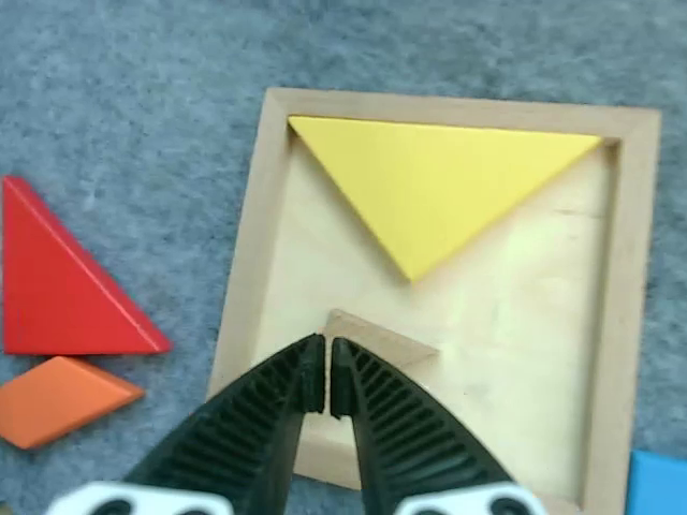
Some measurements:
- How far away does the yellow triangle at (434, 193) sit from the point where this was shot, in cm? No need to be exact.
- It's about 14cm away.
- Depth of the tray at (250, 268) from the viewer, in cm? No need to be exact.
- The tray at (250, 268) sits about 16cm away.
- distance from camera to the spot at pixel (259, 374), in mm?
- 106mm from the camera.
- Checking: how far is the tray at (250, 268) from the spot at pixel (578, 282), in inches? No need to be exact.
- Approximately 4in.
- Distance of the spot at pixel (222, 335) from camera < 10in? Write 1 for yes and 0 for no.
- 1
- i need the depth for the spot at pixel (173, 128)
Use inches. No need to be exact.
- Close to 7in.
